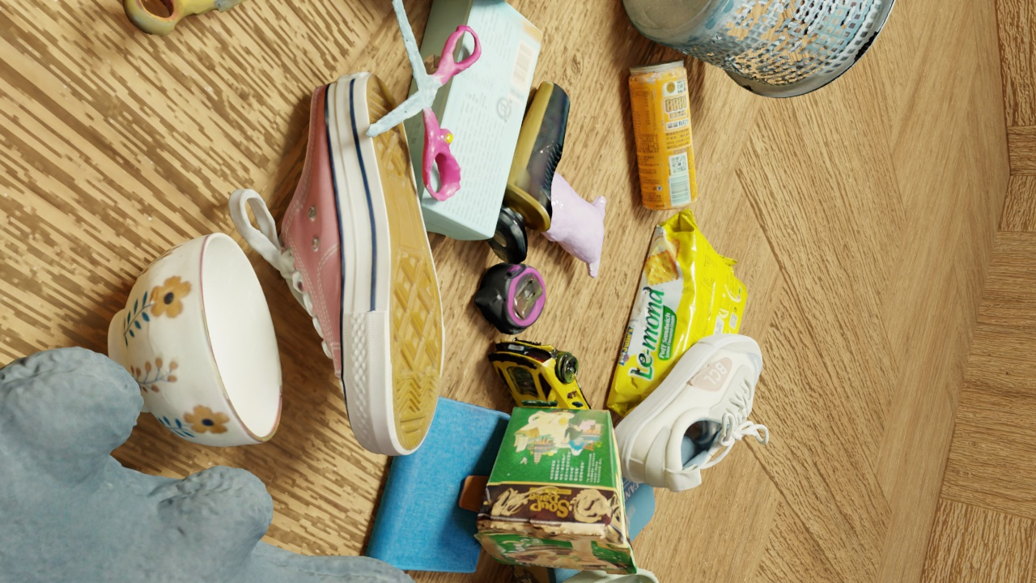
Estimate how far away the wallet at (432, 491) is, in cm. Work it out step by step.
Opposite edges: (459, 401), (417, 571)
Real span parallel to the image plane ~ 13.7 cm
Apparent span = sqrt((459 - 417)**2 + (571 - 401)**2) = 175 px
Focal length ~ 740 px
Distance from the camera = focal length * real span / apparent span = 740 * 13.7 / 175 = 57.9 cm
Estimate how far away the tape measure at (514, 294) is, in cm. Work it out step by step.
Opposite edges: (473, 298), (545, 298)
Real span parallel to the image plane ~ 6.0 cm
Apparent span = 545 - 473 = 72 px
Distance from the camera = focal length * real span / apparent span = 740 * 6.0 / 72 = 61.7 cm
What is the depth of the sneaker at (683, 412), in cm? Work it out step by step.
Opposite edges: (619, 456), (762, 366)
Real span parallel to the image plane ~ 16.5 cm
Apparent span = sqrt((762 - 619)**2 + (456 - 366)**2) = 169 px
Distance from the camera = focal length * real span / apparent span = 740 * 16.5 / 169 = 72.2 cm
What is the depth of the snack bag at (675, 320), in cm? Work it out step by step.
Opposite edges: (683, 209), (624, 414)
Real span parallel to the image plane ~ 23.9 cm
Apparent span = sqrt((683 - 624)**2 + (414 - 209)**2) = 213 px
Distance from the camera = focal length * real span / apparent span = 740 * 23.9 / 213 = 83.0 cm
